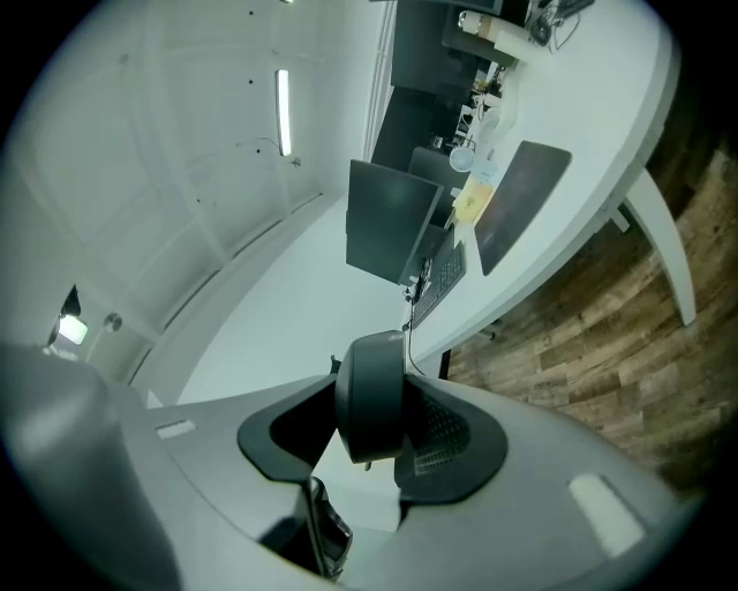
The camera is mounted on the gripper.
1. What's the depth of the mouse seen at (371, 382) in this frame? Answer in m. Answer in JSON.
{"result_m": 0.084}
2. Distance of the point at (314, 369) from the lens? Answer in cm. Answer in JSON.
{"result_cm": 151.8}
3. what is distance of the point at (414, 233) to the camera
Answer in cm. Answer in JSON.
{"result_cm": 60.8}
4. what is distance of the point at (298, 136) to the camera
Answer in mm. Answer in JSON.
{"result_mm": 2410}
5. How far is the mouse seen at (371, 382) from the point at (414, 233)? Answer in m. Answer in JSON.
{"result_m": 0.606}
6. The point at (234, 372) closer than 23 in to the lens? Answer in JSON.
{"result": false}
